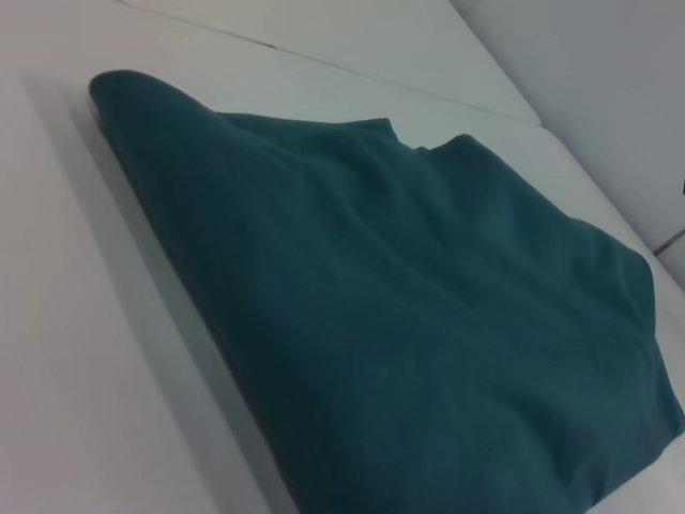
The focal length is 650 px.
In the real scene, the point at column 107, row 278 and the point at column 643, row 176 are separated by 67 centimeters, point to point.
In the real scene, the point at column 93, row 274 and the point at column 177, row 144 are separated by 6 centimeters, point to point.
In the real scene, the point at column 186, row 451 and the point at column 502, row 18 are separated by 77 centimeters, point to point.
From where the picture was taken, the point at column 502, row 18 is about 83 centimeters away.
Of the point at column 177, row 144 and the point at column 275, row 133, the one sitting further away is the point at column 275, row 133.
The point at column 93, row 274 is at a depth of 22 centimeters.
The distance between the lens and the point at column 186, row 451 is 20 centimeters.
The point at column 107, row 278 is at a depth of 22 centimeters.
